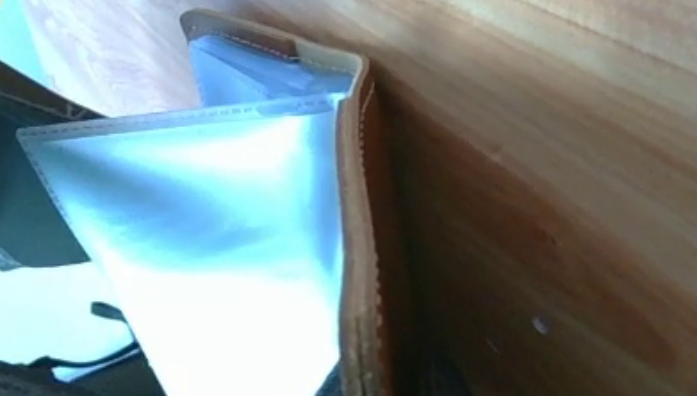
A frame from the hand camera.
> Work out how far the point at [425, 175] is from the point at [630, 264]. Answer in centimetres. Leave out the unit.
4.5
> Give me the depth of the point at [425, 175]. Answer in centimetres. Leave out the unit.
12.8
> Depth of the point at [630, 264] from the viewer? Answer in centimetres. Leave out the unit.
9.0
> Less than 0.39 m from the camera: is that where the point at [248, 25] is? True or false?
True
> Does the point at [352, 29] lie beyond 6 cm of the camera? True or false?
True
